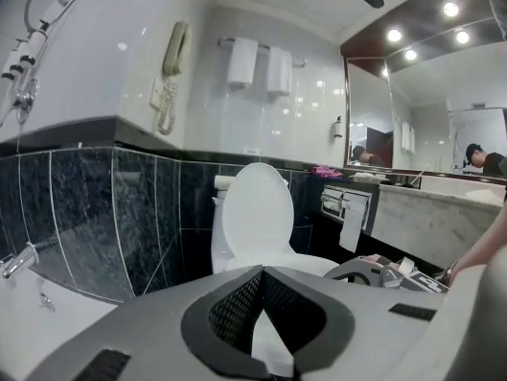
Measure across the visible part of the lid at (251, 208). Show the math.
Physical size ≈ 34.8 cm
Opposite edges: (222, 211), (292, 205)
Size in the image = sqrt((292 - 222)^2 + (211 - 205)^2) = 70 px
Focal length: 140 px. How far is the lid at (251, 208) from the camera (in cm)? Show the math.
Depth = focal length * physical size / size in the image = 140 * 34.8 / 70 = 69.6 cm
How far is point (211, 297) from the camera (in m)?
0.061
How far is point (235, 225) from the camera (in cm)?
64.3
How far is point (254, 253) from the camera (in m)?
0.658
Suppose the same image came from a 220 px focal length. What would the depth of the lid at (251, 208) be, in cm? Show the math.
Depth = focal length * physical size / size in the image = 220 * 34.8 / 70 = 109.4 cm
